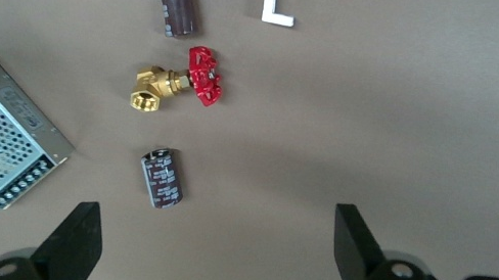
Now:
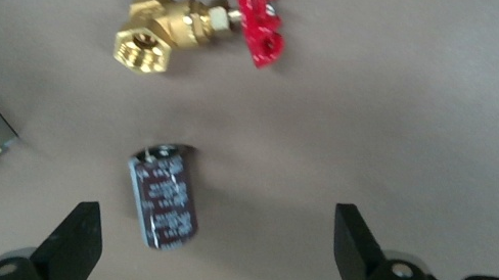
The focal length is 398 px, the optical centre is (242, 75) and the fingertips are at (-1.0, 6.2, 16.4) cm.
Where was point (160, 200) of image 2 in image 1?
[159, 180]
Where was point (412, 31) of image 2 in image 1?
[296, 76]
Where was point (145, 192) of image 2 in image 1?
[151, 176]
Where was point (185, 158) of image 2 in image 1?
[172, 156]
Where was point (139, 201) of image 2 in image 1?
[148, 182]
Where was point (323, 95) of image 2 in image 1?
[250, 116]
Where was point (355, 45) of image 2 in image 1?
[265, 86]
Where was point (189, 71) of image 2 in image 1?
[171, 107]
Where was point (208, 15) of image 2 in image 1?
[178, 79]
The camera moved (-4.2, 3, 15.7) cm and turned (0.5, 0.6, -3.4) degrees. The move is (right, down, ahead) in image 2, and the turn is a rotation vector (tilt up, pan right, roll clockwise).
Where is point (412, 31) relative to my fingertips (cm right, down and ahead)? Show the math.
Match in image 1: (296, 76)
Lens distortion: small
Without the rotation = (296, 76) rotated by (-0.5, -0.6, 3.4) degrees = (292, 83)
Shift in x = 292 - 412 = -120 px
Pixels from centre = 292 - 242 = 50 px
Depth = (focal length * move right - pixels from centre * move ahead) / shift = (398 * (-4.2) - 50 * 15.7) / (-120) = (-1671.6 - 785) / (-120) = -2456.6 / (-120) = 20.5 cm
Right of the camera = (x - centre x) * depth / focal length = (412 - 242) * 20.5 / 398 = 8.8 cm
Down from the camera = (y - centre y) * depth / focal length = (31 - 75) * 20.5 / 398 = -2.3 cm
From the fingertips = (right, down, depth) - fingertips = (8.8, -2.3, 20.5) - (-1.0, 6.2, 16.4) = (9.8, -8.5, 4.1) cm
Is that point where the fingertips would close? no
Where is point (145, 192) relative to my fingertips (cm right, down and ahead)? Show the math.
Match in image 1: (151, 176)
Lens distortion: small
Without the rotation = (151, 176) rotated by (-0.5, -0.6, 3.4) degrees = (140, 174)
Shift in y = 174 - 192 = -18 px
Pixels from centre = 174 - 75 = 99 px
Depth = (focal length * move down - pixels from centre * move ahead) / shift = (398 * 3 - 99 * 15.7) / (-18) = (1194 - 1554.3) / (-18) = -360.3 / (-18) = 20.0 cm
Right of the camera = (x - centre x) * depth / focal length = (145 - 242) * 20.0 / 398 = -4.9 cm
Down from the camera = (y - centre y) * depth / focal length = (192 - 75) * 20.0 / 398 = 5.9 cm
From the fingertips = (right, down, depth) - fingertips = (-4.9, 5.9, 20.0) - (-1.0, 6.2, 16.4) = (-3.9, -0.3, 3.6) cm
Is that point where the fingertips would close? no
